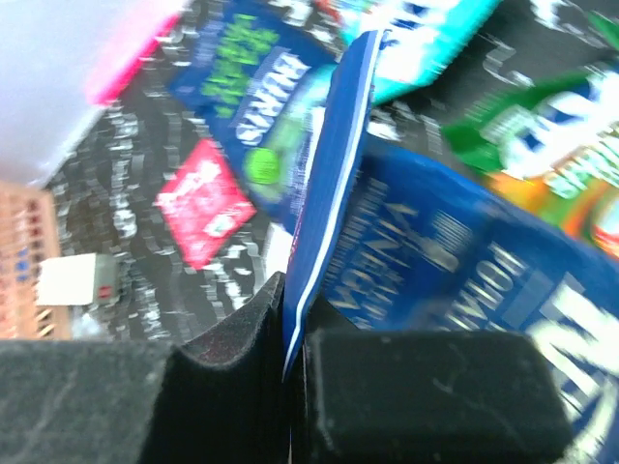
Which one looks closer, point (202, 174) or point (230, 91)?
point (230, 91)

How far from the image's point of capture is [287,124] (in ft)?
0.963

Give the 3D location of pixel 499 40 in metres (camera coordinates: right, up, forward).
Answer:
(0.121, 0.125, 0.241)

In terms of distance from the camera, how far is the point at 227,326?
0.289 ft

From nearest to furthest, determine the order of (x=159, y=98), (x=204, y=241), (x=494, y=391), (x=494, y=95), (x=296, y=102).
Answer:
1. (x=494, y=391)
2. (x=494, y=95)
3. (x=296, y=102)
4. (x=204, y=241)
5. (x=159, y=98)

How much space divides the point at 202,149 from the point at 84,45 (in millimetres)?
230

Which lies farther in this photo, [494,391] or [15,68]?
[15,68]

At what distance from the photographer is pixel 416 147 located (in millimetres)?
262

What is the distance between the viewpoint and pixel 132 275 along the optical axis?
1.390 ft

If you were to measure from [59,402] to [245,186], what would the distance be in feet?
1.058

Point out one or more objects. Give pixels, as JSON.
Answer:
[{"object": "dark blue chip bag", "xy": [334, 174]}]

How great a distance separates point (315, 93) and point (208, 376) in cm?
26.7

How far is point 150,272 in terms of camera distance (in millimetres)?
407

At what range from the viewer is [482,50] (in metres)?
0.246

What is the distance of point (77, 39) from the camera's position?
0.446 m

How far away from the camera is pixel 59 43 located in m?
0.443

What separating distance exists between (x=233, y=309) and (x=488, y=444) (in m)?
0.319

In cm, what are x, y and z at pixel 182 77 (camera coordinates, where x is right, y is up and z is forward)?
(-12.4, 15.3, 36.7)
